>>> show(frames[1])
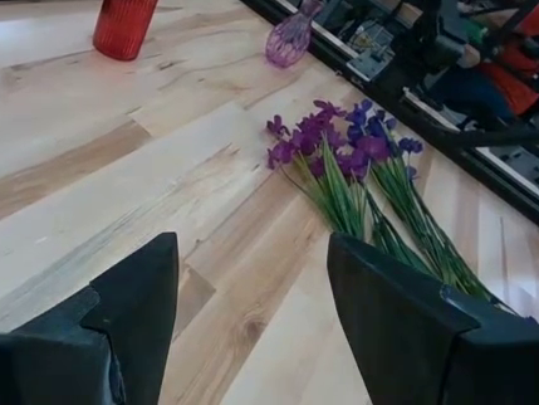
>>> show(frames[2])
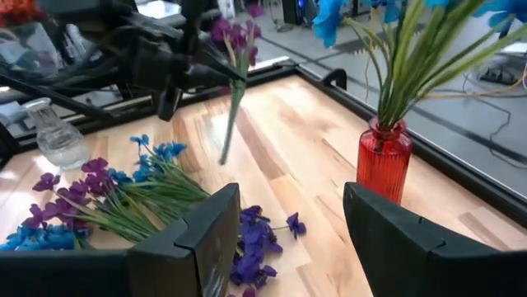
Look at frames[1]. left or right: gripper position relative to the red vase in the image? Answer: right
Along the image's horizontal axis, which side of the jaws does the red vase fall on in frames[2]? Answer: right
